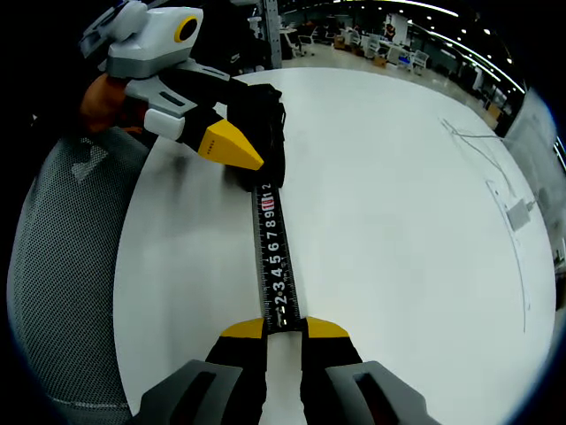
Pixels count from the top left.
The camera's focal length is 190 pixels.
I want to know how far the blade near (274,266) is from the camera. Approx. 11.9 centimeters.
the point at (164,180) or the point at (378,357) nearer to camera The point at (378,357).
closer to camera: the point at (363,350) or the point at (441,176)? The point at (363,350).
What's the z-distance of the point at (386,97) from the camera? Approx. 25.0 centimeters.
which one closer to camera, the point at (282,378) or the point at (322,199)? The point at (282,378).
